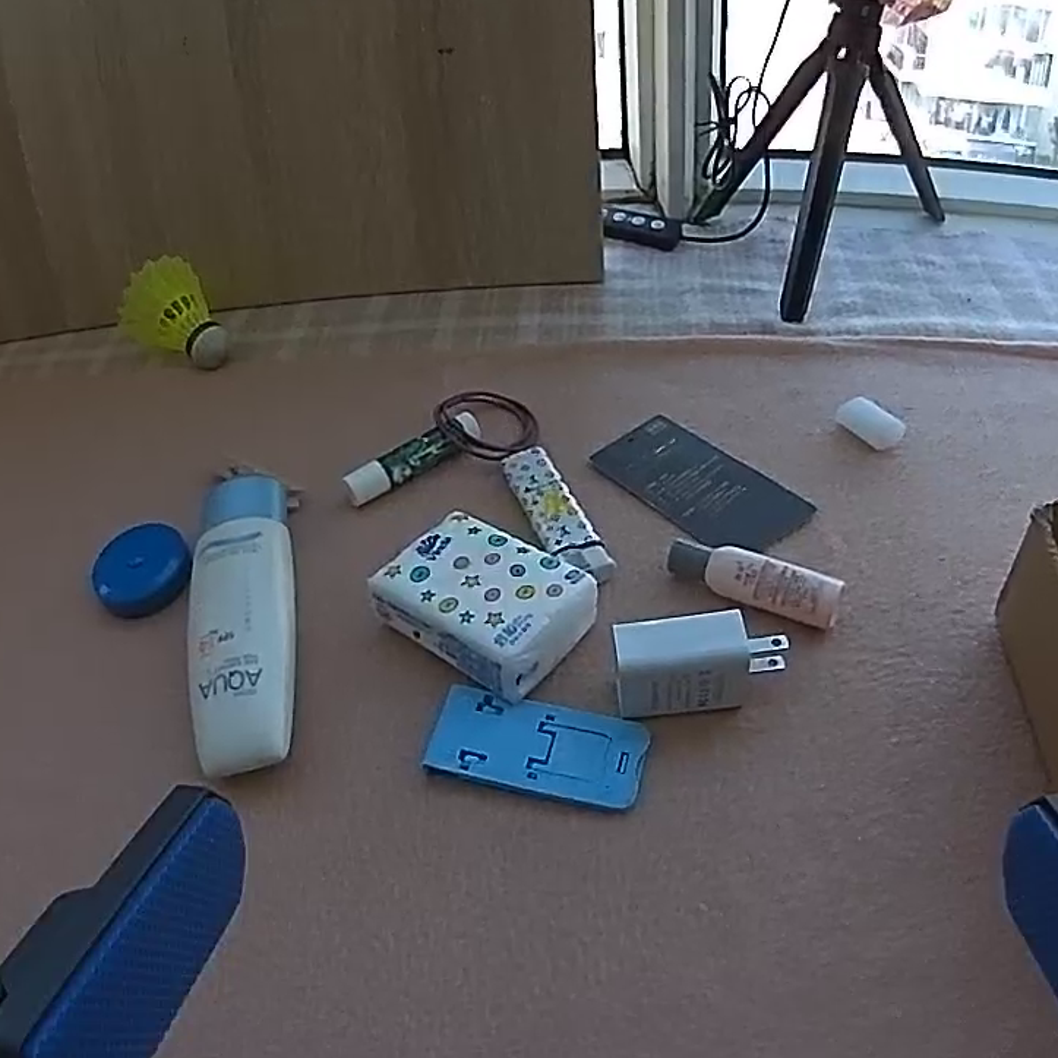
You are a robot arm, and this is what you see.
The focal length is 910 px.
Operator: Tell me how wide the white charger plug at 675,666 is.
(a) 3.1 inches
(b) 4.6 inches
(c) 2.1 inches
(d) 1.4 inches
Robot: (d)
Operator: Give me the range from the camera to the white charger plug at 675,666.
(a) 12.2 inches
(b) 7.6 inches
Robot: (a)
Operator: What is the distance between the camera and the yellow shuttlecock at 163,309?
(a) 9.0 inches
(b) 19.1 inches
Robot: (b)
